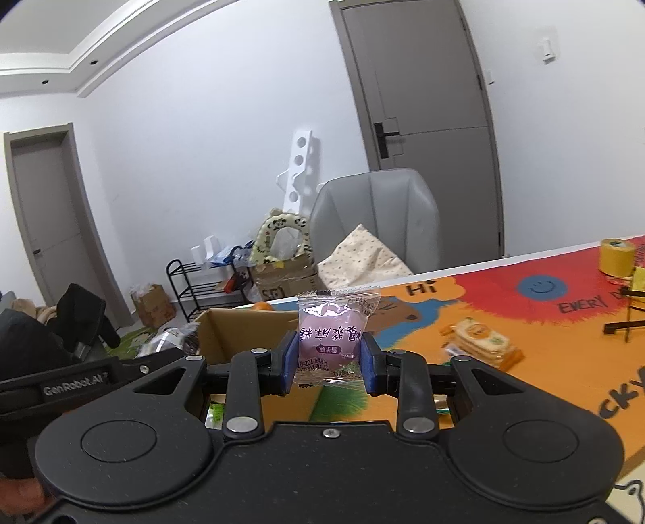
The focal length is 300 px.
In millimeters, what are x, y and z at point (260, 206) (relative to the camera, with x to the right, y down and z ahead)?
(-474, -408, 1994)

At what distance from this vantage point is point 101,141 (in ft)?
6.309

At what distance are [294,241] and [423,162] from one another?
94.9 centimetres

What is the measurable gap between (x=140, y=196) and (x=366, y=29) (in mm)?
2102

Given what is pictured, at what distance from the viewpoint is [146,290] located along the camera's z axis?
7.300 feet

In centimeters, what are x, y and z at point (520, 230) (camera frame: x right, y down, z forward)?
(114.3, -21.8, 155.0)

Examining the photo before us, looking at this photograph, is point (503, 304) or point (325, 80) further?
point (325, 80)

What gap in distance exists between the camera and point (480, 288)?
1.520ft

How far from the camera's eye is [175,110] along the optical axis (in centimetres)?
179.4

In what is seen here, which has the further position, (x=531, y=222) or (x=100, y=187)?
(x=100, y=187)

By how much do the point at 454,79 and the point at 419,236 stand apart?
4.269 feet

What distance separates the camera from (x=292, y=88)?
168.0 centimetres

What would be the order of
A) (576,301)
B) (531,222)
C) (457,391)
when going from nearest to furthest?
(457,391) < (576,301) < (531,222)

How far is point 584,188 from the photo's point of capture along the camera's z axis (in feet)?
2.721

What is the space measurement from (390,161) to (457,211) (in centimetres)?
55.1

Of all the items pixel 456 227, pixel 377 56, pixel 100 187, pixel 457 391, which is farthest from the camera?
pixel 100 187

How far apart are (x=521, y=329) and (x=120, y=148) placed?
2775 millimetres

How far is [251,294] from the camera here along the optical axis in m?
2.133

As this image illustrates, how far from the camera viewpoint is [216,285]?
2.211 m

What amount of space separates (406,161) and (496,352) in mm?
1691

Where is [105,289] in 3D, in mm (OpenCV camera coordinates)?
(-2078, 208, 2222)

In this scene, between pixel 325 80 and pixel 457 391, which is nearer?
pixel 457 391

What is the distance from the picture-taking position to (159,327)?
2236 millimetres
